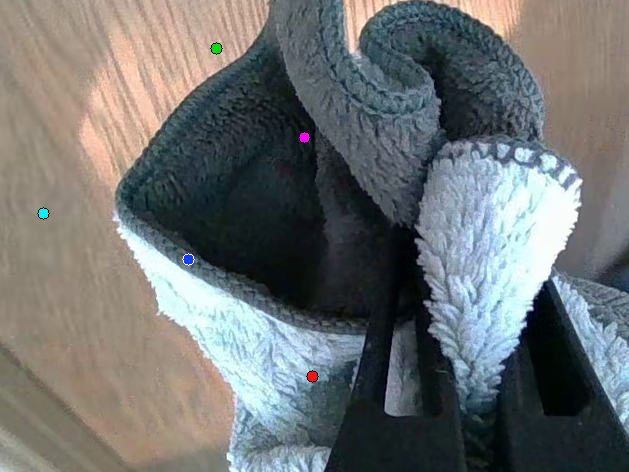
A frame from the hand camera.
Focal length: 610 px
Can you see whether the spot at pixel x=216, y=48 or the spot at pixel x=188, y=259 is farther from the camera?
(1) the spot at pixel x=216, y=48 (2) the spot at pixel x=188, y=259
(1)
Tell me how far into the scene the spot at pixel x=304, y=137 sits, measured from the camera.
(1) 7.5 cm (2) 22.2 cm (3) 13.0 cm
(3)
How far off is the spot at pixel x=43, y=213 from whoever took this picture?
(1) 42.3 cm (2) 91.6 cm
(1)
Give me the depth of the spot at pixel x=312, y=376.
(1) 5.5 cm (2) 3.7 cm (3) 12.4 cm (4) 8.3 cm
(3)
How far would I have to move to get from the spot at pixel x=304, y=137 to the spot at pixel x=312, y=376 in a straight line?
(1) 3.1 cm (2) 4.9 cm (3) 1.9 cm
(2)
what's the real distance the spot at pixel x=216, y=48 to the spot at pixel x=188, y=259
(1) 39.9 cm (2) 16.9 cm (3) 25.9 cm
(3)
